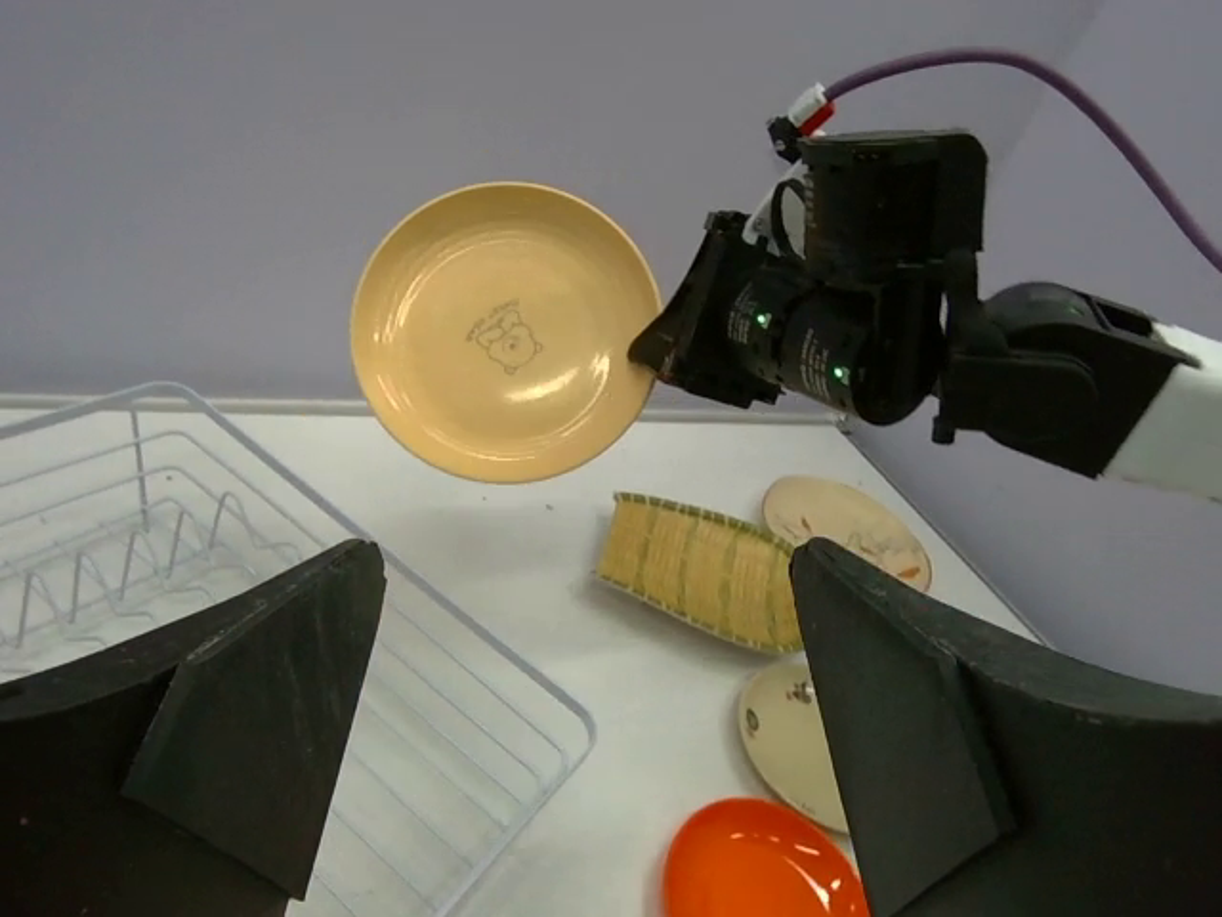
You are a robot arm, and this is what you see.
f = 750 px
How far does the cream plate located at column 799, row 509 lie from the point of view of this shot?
around 863 mm
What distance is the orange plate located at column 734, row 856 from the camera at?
around 503 mm
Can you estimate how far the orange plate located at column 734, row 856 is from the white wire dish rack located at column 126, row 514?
around 514 mm
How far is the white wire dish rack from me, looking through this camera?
around 569 mm
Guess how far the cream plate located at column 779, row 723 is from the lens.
around 610 mm
